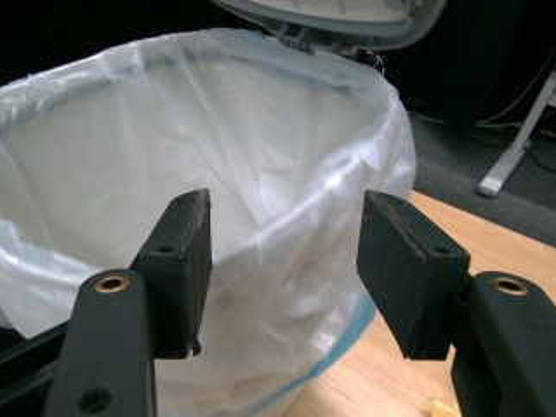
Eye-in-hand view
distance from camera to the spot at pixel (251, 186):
31 centimetres
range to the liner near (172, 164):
31 centimetres
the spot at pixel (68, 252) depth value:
26 centimetres
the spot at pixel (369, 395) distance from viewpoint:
32 centimetres
